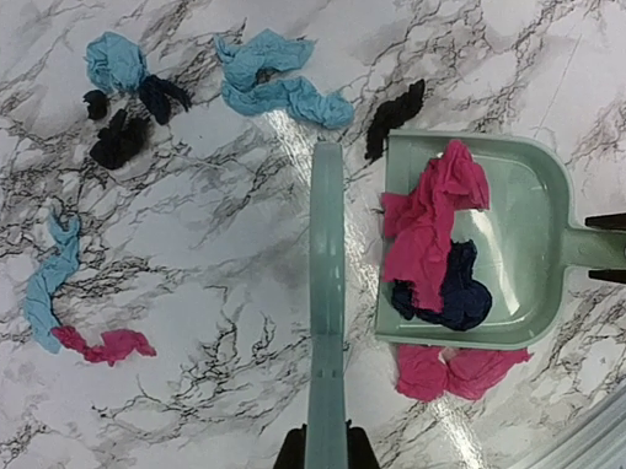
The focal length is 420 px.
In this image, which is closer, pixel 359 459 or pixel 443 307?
pixel 359 459

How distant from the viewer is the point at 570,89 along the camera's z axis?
0.289 metres

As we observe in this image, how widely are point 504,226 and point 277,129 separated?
0.174 metres

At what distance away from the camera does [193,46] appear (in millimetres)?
289

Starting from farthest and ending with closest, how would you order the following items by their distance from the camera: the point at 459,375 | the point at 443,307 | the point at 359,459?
1. the point at 459,375
2. the point at 443,307
3. the point at 359,459

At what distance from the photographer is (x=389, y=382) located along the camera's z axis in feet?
0.947

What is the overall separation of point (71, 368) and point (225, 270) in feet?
0.524

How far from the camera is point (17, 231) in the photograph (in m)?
0.289

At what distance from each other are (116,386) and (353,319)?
0.194 meters

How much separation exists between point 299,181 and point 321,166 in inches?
6.06

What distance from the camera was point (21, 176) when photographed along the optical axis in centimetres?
28.8

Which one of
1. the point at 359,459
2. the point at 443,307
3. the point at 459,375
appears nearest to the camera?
the point at 359,459

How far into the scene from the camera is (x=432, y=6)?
11.37 inches

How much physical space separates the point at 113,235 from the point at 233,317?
11.0 centimetres

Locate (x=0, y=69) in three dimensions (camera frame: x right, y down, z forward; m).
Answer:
(-0.290, -0.151, 0.288)

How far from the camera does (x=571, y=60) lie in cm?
28.9

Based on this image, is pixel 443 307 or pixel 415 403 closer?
pixel 443 307

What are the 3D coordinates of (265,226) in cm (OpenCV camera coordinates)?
(-3.3, -0.6, 28.9)

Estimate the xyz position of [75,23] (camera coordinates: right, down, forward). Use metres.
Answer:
(-0.207, -0.182, 0.288)

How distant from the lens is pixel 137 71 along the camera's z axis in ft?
0.874

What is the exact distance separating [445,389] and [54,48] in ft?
1.394

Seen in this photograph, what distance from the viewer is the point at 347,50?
289 mm
